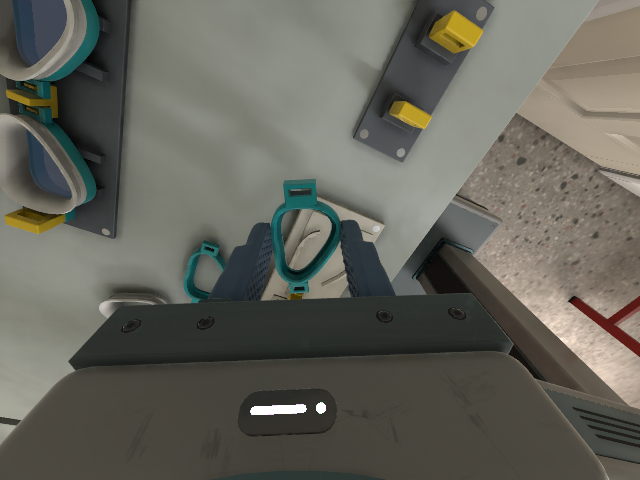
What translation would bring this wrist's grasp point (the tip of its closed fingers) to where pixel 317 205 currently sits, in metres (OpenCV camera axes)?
(0.007, -0.017, -0.015)

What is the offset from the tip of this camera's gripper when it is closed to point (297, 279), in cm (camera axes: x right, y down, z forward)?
(-0.7, 3.2, 1.5)

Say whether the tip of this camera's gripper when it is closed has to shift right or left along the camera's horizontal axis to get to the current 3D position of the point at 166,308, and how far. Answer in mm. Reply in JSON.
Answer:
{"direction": "left", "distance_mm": 38}

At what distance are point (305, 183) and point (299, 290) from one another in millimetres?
80

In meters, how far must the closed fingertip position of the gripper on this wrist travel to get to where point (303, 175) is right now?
0.060

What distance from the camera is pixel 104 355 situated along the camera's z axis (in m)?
0.061

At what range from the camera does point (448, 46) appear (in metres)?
0.145

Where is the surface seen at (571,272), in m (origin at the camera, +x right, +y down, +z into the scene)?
(1.234, 0.160, 1.215)

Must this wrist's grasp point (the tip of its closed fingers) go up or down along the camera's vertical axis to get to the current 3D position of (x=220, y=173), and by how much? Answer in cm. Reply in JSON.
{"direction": "up", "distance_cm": 4.9}

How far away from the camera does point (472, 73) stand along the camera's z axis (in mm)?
168

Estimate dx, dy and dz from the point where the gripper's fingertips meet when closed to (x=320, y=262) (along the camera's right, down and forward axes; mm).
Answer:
(9, 19, 7)

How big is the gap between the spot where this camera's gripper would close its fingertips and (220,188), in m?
0.090

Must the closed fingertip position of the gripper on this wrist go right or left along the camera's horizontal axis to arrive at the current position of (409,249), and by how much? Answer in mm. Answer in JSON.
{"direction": "right", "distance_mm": 94}

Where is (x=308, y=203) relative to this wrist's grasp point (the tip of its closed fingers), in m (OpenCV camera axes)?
(0.002, -0.018, -0.016)

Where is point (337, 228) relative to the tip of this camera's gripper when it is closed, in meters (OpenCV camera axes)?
(0.020, -0.004, -0.006)

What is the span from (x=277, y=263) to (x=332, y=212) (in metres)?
0.052

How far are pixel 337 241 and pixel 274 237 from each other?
41 millimetres

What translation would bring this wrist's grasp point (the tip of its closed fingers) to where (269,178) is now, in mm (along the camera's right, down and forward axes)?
(-32, -46, 35)

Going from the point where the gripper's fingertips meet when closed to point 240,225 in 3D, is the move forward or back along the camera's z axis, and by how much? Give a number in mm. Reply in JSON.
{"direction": "forward", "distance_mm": 55}

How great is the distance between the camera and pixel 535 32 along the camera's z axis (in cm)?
15.8
